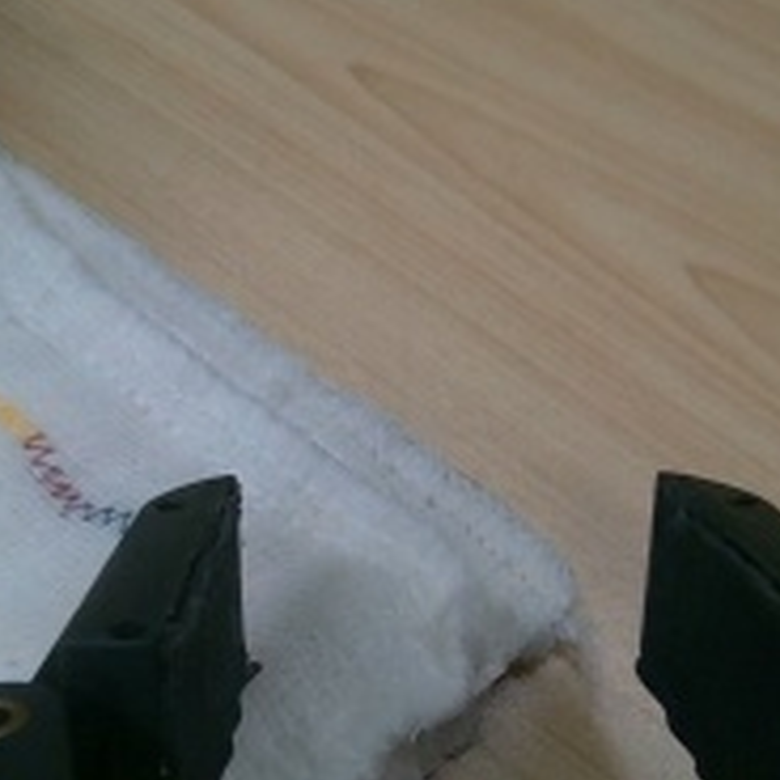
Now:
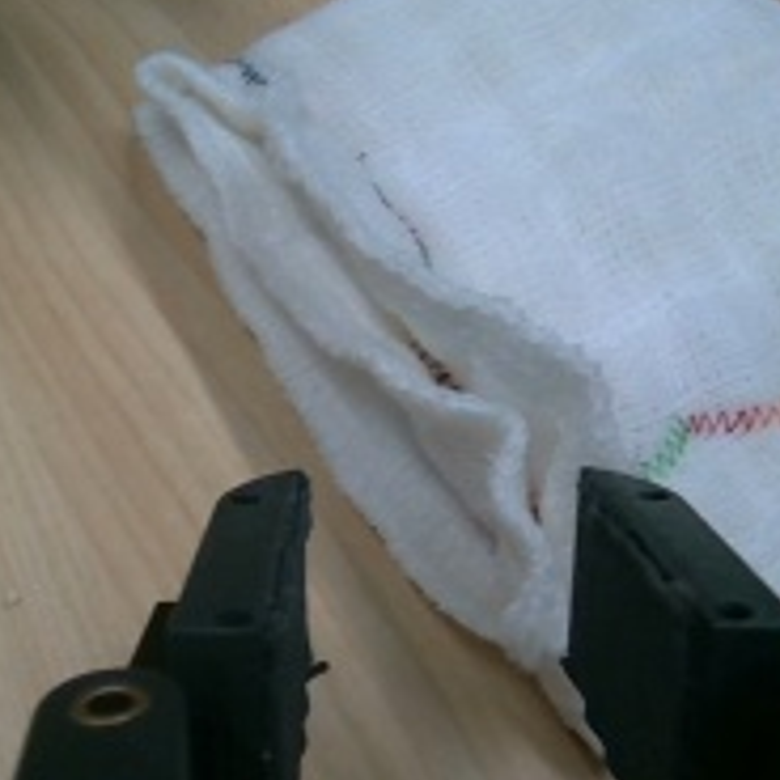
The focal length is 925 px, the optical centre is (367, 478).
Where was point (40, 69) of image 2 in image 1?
out of view
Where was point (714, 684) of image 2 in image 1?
on the gripper
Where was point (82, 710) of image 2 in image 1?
on the gripper
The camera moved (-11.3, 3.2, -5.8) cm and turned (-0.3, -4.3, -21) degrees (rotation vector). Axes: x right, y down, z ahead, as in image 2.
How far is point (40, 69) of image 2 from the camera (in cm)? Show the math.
Same point in image 1: out of view, so can't triangulate
Estimated depth ≈ 19.5 cm
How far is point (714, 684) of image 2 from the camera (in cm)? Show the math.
Same point in image 1: it moves with the camera, so can't triangulate
Estimated depth ≈ 7.1 cm
